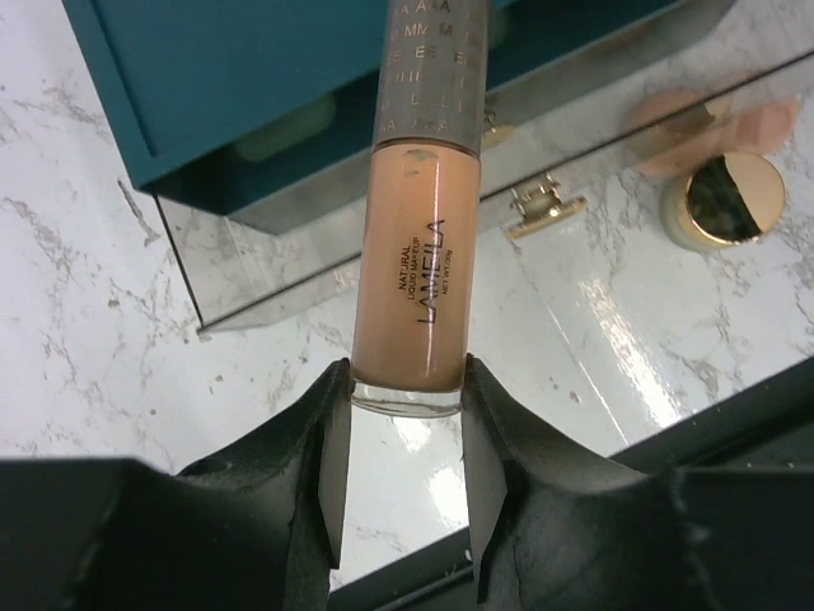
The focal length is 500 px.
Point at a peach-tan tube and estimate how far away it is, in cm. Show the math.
Position in the image: (425, 164)
Endpoints: (367, 201), (476, 211)
Size in the image = sqrt((476 - 367)**2 + (211 - 201)**2) = 109 px
Actual size ~ 3.0 cm
Distance from the camera = focal length * actual size / size in the image = 500 * 3.0 / 109 = 13.8 cm
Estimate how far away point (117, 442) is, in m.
0.402
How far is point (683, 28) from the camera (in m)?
0.299
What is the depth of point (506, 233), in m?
0.340
